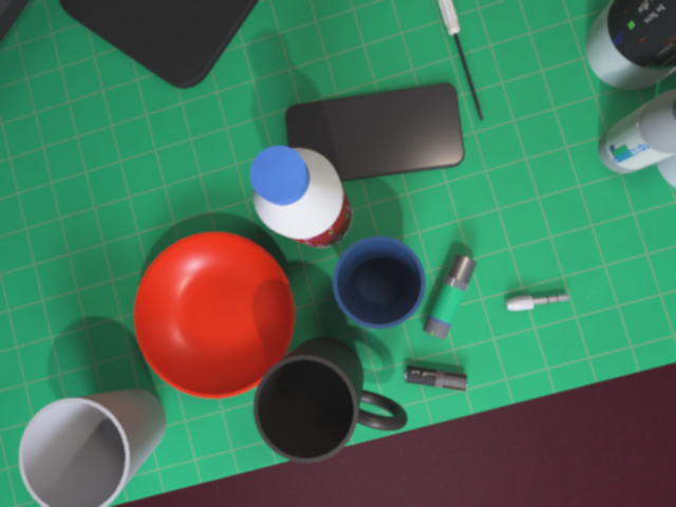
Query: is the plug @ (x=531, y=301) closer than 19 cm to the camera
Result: no
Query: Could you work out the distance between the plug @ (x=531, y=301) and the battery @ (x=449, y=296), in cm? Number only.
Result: 6.9
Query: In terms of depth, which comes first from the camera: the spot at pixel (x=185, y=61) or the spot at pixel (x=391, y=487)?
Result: spot at pixel (x=185, y=61)
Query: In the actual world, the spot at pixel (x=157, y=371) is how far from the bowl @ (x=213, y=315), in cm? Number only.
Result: 6.5
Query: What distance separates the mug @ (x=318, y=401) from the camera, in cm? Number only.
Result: 41.3
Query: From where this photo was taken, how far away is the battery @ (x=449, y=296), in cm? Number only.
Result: 39.1
